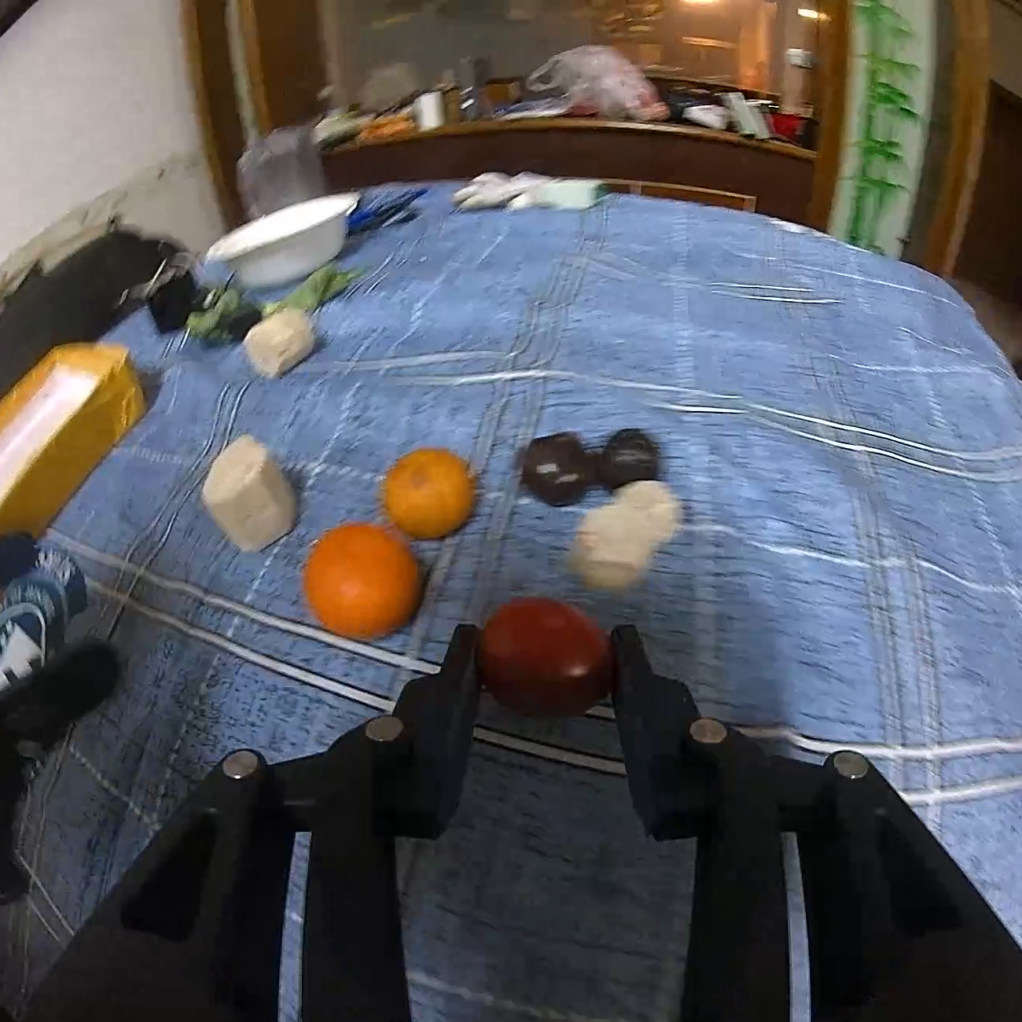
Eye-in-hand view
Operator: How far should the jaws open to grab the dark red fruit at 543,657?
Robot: 2.9 centimeters
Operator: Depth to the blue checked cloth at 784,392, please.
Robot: 21.5 centimeters
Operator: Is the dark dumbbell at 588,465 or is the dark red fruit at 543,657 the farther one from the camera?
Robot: The dark dumbbell
